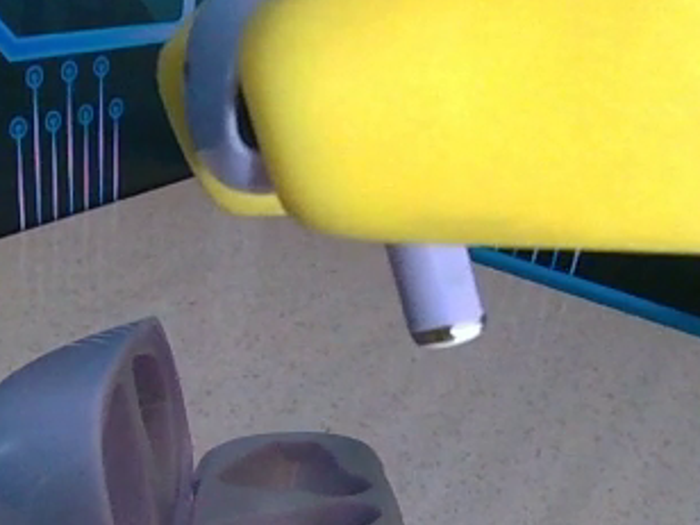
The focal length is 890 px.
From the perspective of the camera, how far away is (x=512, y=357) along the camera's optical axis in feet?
2.080

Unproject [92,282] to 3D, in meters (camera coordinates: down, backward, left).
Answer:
(0.015, -0.652, 0.193)

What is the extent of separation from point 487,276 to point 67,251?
35.0cm

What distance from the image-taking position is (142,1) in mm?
778

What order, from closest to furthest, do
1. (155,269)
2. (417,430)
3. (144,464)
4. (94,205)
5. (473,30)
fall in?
1. (473,30)
2. (144,464)
3. (417,430)
4. (155,269)
5. (94,205)

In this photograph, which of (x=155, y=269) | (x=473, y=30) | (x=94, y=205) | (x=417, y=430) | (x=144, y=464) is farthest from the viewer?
(x=94, y=205)

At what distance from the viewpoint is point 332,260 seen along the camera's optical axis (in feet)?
2.470

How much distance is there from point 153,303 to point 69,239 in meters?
0.130

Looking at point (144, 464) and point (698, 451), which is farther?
point (698, 451)

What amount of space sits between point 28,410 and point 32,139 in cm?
69.7

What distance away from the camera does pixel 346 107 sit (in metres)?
0.053

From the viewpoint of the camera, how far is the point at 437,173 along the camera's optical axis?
0.054m

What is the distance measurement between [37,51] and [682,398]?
0.546 m

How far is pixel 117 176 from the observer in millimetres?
812

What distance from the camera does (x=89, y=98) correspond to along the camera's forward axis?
75.6 cm

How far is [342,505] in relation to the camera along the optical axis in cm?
7.7

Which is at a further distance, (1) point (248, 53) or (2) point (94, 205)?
(2) point (94, 205)

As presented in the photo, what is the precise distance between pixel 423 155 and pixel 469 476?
461mm

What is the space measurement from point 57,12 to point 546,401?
478 mm

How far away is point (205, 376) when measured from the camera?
554 millimetres

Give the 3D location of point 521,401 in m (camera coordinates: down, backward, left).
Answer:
(0.090, -0.579, -0.111)

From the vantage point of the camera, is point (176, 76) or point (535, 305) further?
point (535, 305)

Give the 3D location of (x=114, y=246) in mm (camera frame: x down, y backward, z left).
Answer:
(-13, -719, 194)
